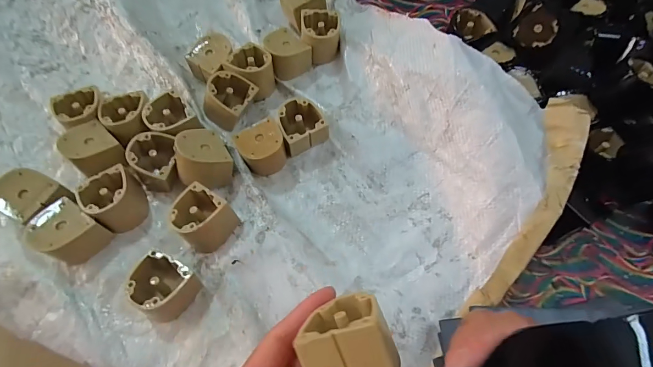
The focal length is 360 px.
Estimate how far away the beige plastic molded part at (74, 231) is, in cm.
32.5
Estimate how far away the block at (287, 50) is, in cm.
42.8
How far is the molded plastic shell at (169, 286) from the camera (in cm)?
30.5
